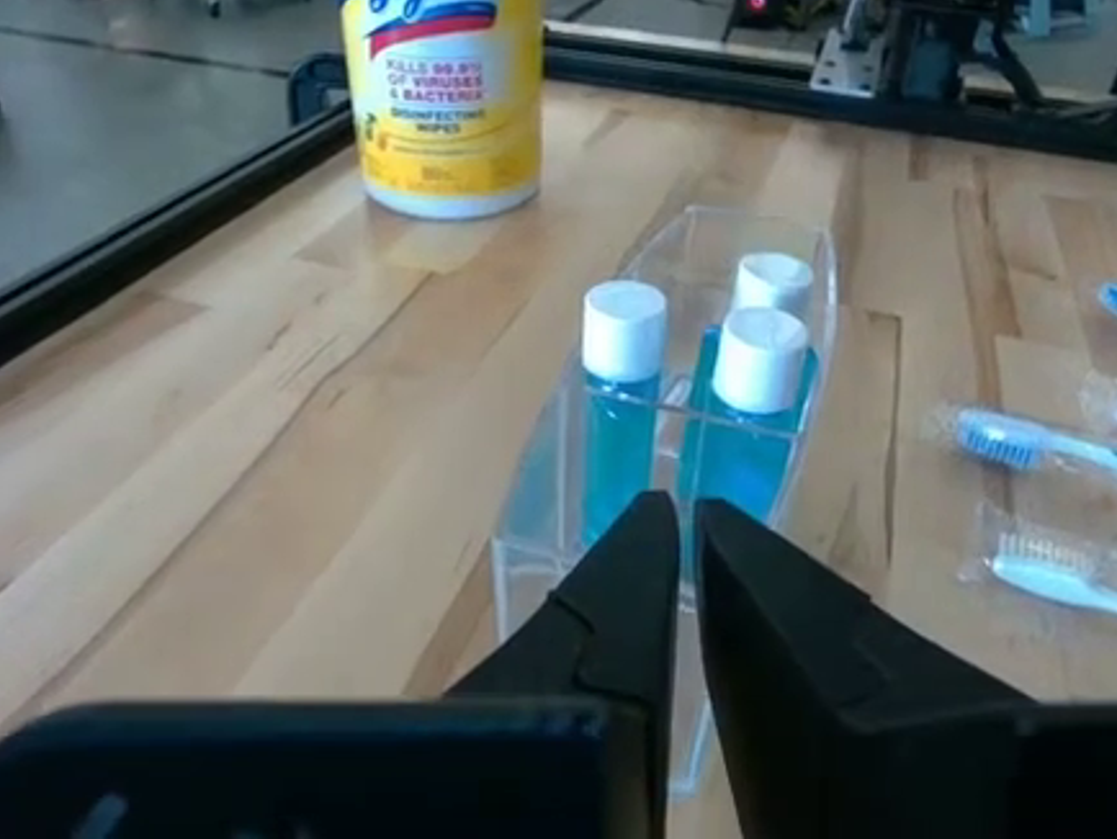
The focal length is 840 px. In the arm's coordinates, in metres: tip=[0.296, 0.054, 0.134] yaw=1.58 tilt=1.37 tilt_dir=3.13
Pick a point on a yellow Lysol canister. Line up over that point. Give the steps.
Yellow Lysol canister: pixel (441, 55)
Going straight down, the gripper lands: below the image
Error right in the image ≈ -0.094 m
Error up in the image ≈ 0.355 m
Image right, in the arm's axes = (cos(yaw), sin(yaw)) = (cos(1.58), sin(1.58)) = (-0.009, 1.000)
Image up, in the arm's axes = (-sin(yaw), cos(yaw)) = (-1.000, -0.009)
Move = error right · image right + error up · image up = -0.094 · (-0.009, 1.000) + 0.355 · (-1.000, -0.009) = (-0.354, -0.097) m
Target = tip + move = (0.296, 0.054) + (-0.354, -0.097) = (-0.058, -0.043) m
Length of the move = √((-0.354)² + (-0.097)²) = 0.367 m
Lined up before moving (within 0.02 m)? 0.367 ≥ 0.02, so no
